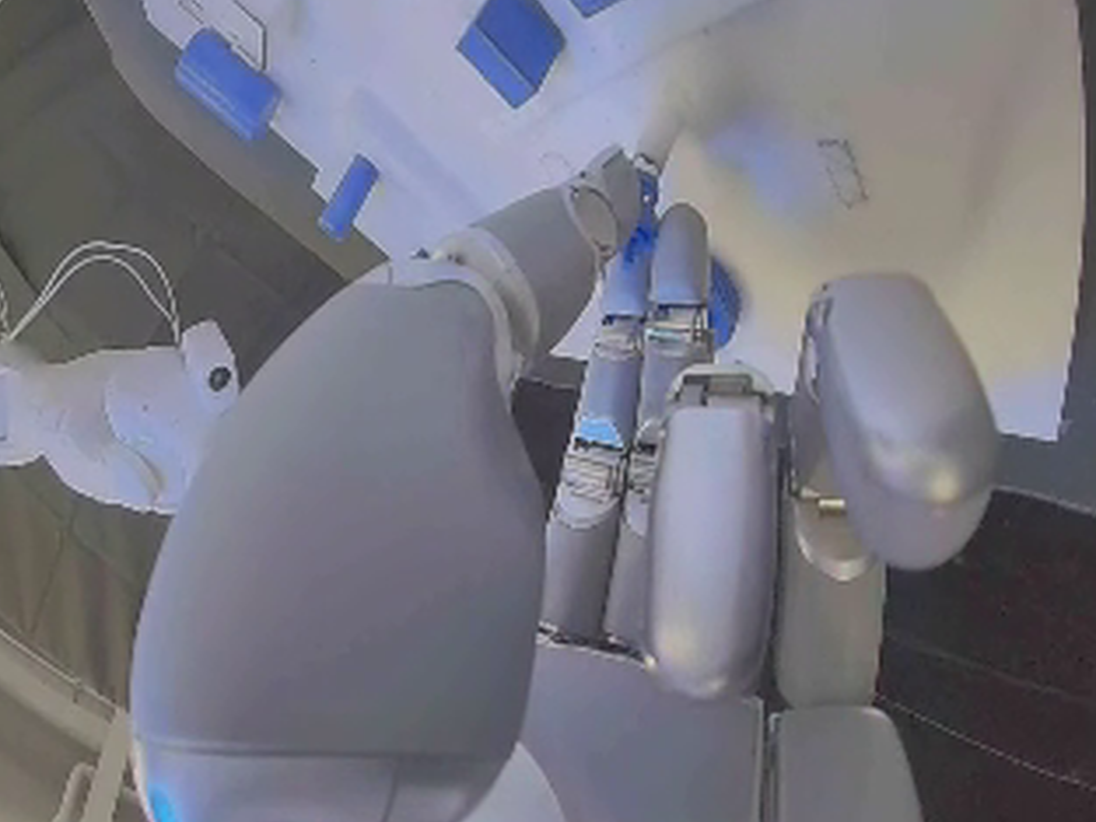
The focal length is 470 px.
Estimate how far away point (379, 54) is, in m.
0.17
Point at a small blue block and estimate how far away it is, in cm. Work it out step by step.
Location: (512, 40)
Opposite edges: (481, 10), (545, 74)
Size in pixels = √((545 - 481)² + (74 - 10)²) = 91 px
Actual size ≈ 2.0 cm
Depth = focal length · actual size / size in pixels = 470 · 2.0 / 91 = 10.3 cm
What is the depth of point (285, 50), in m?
0.21
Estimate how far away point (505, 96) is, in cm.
11.6
